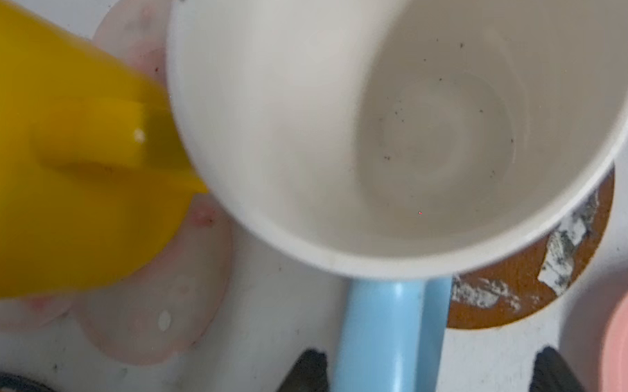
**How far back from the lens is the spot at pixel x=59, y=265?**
0.165 m

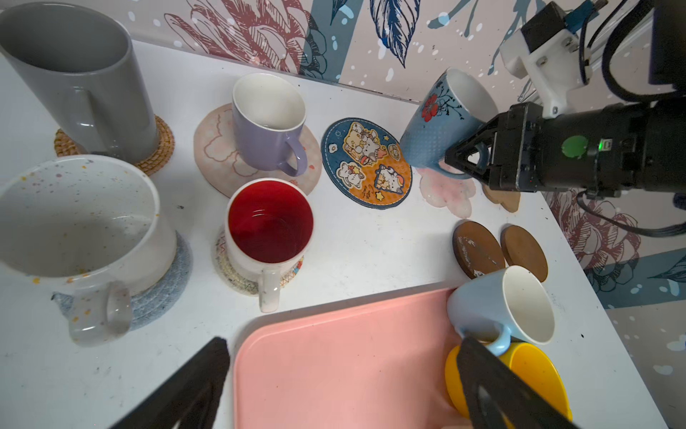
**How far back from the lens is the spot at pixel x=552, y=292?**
0.474 m

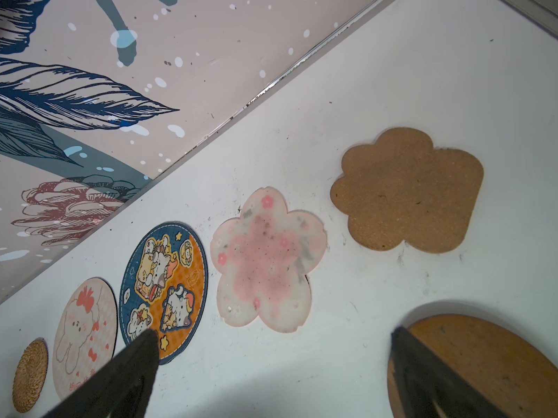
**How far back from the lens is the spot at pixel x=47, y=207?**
0.431 m

